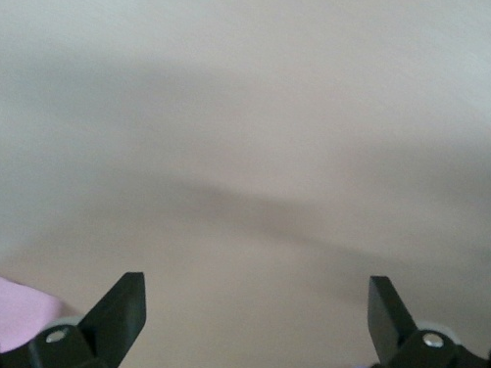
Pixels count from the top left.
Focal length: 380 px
What is the fingertip distance to the pale pink block seen at 7,312 in inches?
=> approx 8.8in
